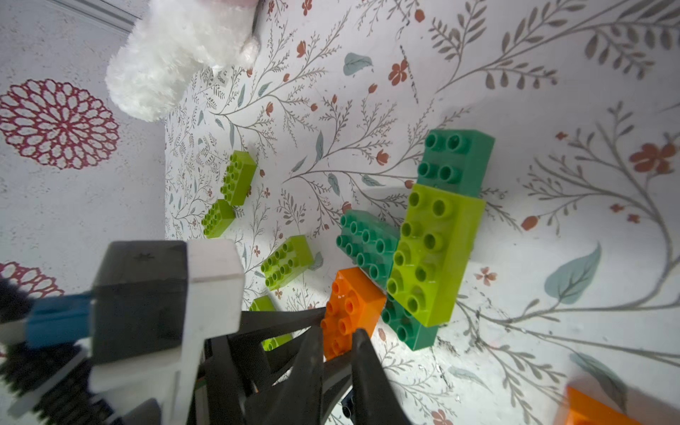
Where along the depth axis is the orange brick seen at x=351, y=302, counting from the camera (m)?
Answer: 0.154
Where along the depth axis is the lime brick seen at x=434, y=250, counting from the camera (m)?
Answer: 0.115
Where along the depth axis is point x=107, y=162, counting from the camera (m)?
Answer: 0.558
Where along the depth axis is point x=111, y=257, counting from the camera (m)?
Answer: 0.085
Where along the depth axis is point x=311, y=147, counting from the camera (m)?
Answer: 0.247
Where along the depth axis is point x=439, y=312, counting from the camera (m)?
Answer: 0.121
